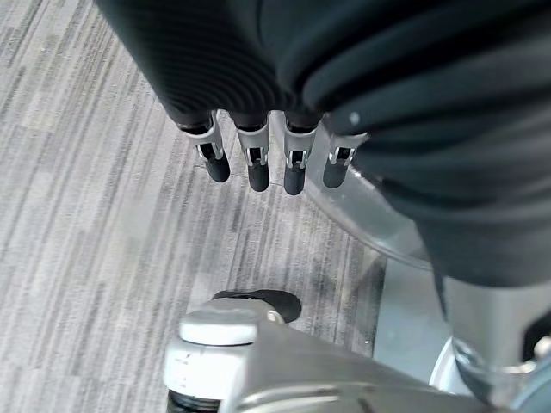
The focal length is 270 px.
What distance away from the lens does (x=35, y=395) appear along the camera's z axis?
46.8 centimetres

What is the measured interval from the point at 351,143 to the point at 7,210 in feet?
2.289

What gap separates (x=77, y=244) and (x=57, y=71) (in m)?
0.387

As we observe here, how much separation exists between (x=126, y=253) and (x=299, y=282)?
1.133 feet

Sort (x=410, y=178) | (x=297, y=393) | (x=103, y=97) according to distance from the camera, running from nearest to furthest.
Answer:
(x=410, y=178) → (x=297, y=393) → (x=103, y=97)

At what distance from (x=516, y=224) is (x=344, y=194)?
239mm

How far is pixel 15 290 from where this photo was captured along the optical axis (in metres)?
0.495

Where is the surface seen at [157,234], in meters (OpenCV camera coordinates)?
(-0.249, 0.024, 0.541)

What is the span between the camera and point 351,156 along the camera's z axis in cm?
15.7

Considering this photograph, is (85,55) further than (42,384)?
Yes

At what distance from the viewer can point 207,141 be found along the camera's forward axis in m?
0.135

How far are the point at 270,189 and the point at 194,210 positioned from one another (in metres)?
0.166

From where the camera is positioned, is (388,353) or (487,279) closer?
(487,279)

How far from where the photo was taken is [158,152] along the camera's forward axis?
572 millimetres

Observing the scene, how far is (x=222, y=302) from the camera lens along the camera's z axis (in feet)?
1.154

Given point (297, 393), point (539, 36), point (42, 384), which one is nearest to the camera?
point (539, 36)

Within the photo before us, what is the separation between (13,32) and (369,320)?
100.6cm

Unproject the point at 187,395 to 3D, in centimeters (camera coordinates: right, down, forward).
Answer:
(-8.7, 15.9, 24.9)

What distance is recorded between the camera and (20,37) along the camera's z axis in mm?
586

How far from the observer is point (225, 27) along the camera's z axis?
0.058 metres

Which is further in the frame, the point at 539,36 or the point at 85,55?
the point at 85,55

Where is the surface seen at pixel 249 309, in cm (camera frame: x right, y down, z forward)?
(-4.1, 10.8, 33.6)

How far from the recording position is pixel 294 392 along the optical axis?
12.9 cm
